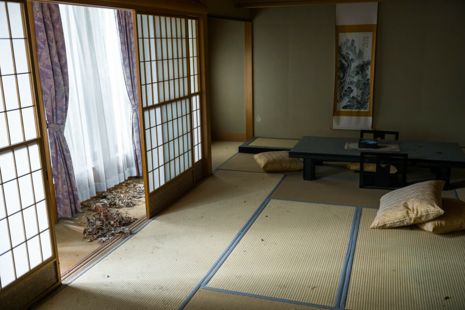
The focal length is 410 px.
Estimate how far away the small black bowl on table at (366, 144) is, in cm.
534.0
